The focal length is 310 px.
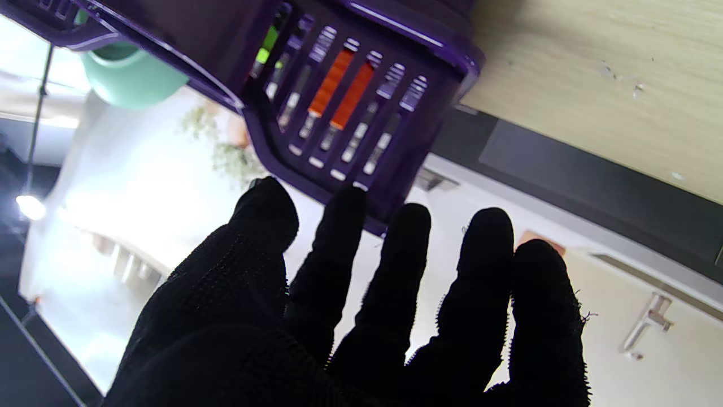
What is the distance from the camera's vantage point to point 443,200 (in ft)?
2.128

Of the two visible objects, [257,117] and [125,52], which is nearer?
[257,117]

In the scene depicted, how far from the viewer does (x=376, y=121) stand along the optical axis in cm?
24.1

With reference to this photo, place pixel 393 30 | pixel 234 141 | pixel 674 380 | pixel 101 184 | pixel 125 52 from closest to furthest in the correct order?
pixel 393 30, pixel 125 52, pixel 674 380, pixel 234 141, pixel 101 184

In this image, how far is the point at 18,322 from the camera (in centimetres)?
212.2

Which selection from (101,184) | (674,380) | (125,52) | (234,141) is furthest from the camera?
(101,184)

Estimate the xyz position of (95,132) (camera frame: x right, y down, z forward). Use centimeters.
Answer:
(-80.0, -24.1, 95.5)

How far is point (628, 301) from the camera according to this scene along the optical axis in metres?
0.474

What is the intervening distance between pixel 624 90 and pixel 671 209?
12.24 inches

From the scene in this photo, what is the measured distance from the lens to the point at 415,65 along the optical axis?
0.774 feet

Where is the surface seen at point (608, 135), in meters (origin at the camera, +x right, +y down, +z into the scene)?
(0.318, -0.091, 0.379)

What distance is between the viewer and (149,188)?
0.899 meters

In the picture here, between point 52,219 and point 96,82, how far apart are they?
1.045 meters

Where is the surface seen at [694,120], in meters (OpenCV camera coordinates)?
(0.297, -0.077, 0.262)

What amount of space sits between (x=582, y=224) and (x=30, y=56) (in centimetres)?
325.8

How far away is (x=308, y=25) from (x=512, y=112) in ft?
1.143

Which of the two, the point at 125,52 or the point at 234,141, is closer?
the point at 125,52

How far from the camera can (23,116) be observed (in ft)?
7.575

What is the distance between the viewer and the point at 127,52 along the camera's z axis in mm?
266

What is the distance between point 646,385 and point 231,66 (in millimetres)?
684

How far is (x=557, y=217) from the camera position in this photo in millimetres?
531

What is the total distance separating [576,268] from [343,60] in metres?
0.514

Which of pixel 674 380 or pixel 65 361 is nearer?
pixel 674 380
